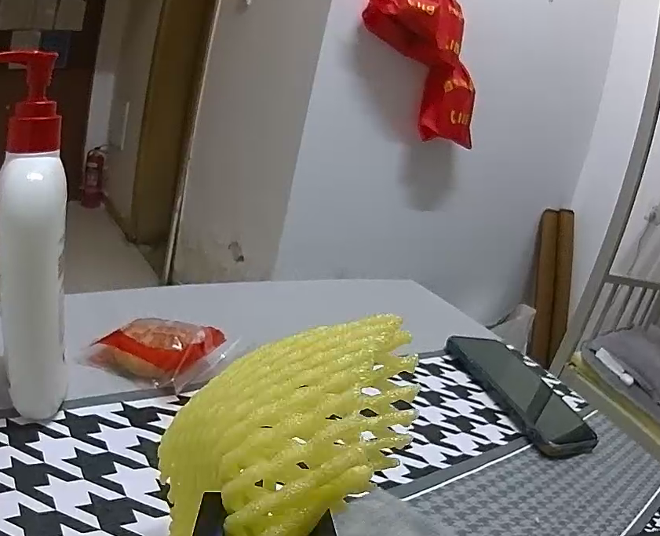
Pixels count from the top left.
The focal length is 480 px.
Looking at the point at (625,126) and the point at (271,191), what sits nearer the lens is the point at (271,191).
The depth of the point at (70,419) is 24 cm.
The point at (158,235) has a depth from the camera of 273 cm.
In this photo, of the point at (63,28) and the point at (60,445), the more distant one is the point at (63,28).
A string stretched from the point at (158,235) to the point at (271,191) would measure 154 cm.
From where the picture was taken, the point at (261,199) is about 149 cm away.
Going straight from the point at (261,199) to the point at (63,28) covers 268 cm.
